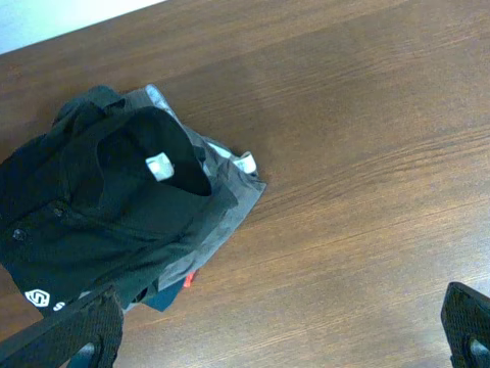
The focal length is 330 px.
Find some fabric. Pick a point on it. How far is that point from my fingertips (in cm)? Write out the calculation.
Where the fingertips would meet: pixel (281, 302), depth ~ 9.5 cm
Fabric: pixel (96, 225), depth ~ 34.4 cm
Forward = object depth - fingertip depth = 34.4 - 9.5 = 24.9 cm
Right of the fingertips ~ -19.6 cm
Down from the fingertips ~ 0.9 cm
Straight-line distance = sqrt(forward**2 + right**2 + down**2) = sqrt(24.9**2 + (-19.6)**2 + 0.9**2) = 31.7 cm
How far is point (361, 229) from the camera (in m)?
0.481
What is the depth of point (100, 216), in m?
0.346
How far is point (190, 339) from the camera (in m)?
0.473
